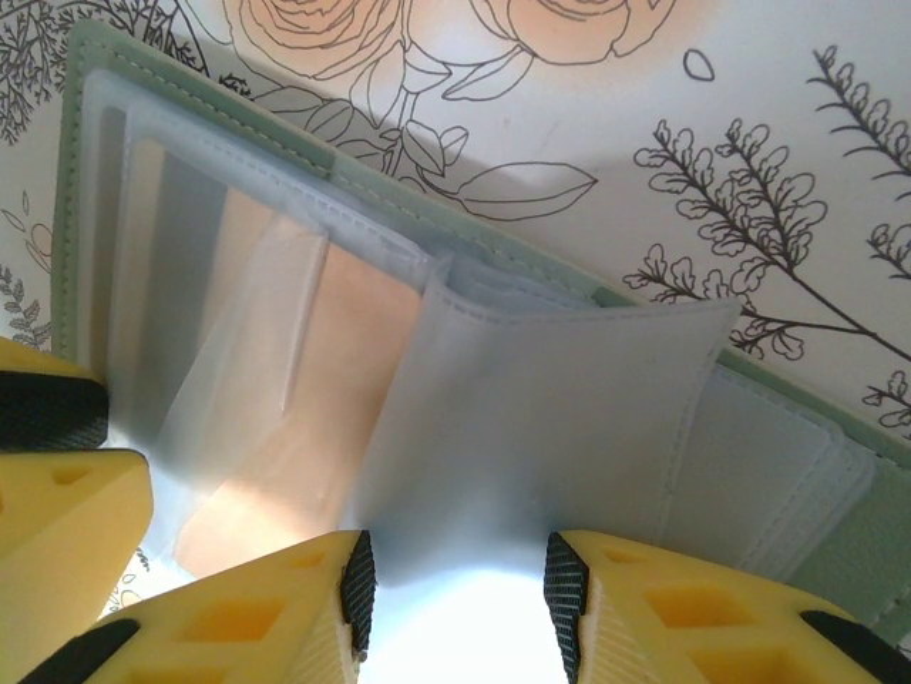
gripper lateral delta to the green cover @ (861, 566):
6 centimeters right
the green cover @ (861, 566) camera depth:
8 centimeters
